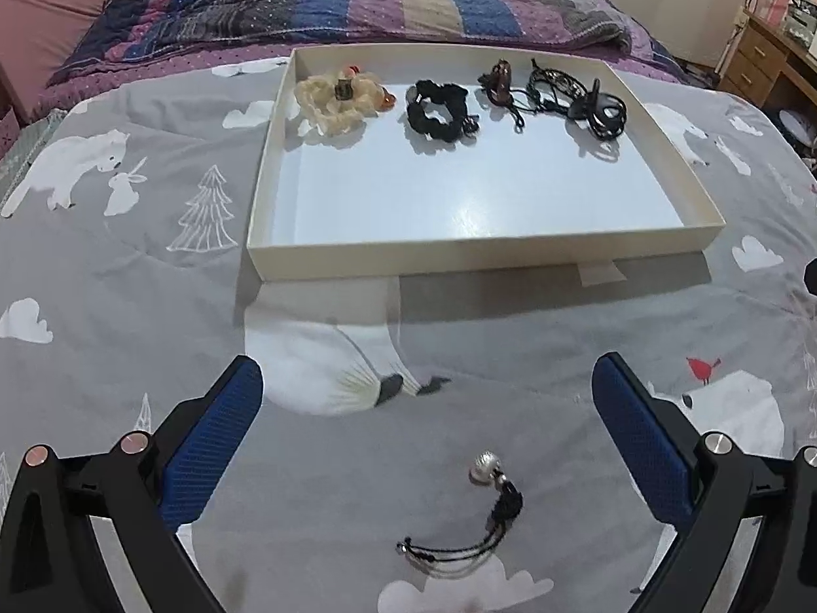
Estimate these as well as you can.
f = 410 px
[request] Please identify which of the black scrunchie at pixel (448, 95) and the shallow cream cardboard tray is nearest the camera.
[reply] The shallow cream cardboard tray.
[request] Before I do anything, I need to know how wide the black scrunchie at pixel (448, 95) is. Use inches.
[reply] 2.3 inches.
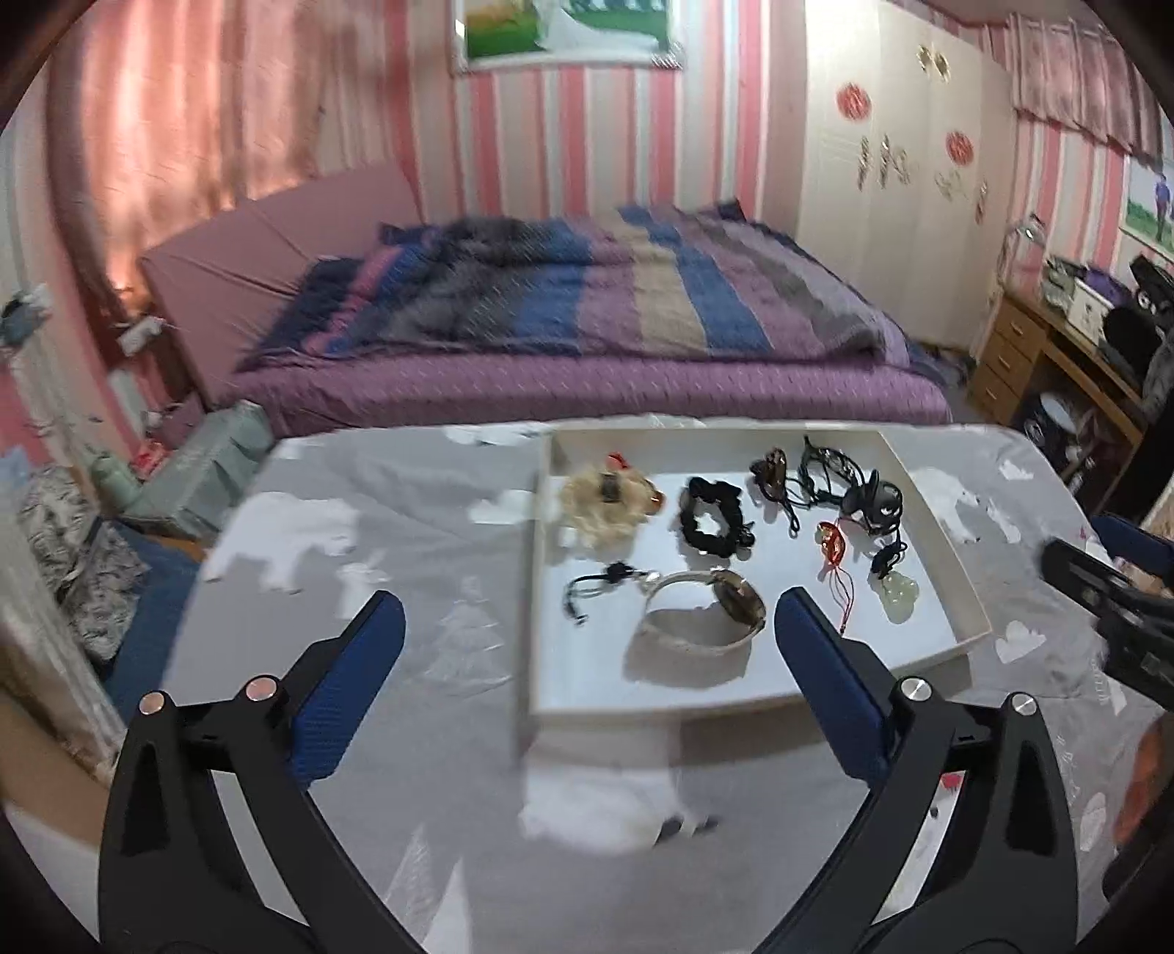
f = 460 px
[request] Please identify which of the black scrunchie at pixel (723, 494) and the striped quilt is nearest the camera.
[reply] The black scrunchie.
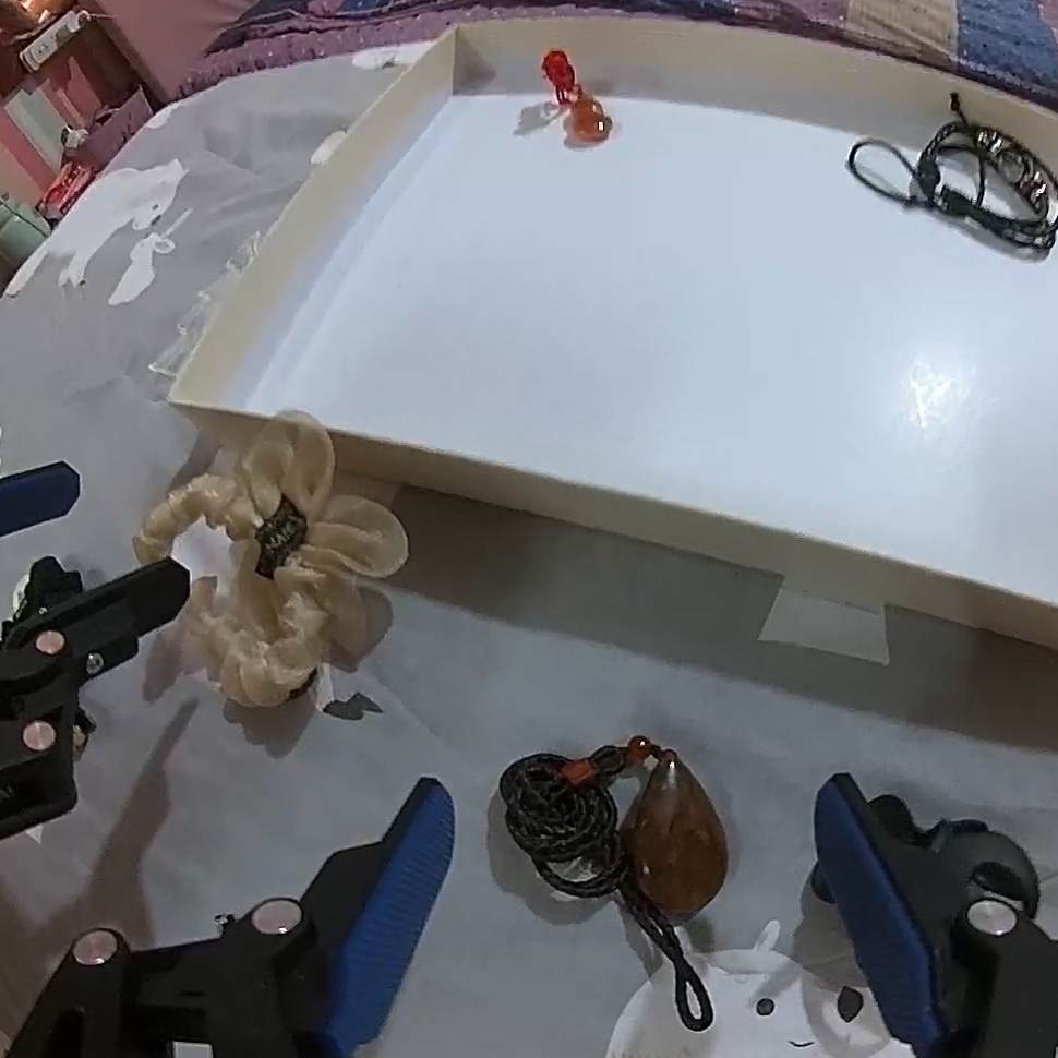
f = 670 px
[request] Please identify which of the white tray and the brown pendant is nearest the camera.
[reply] The brown pendant.
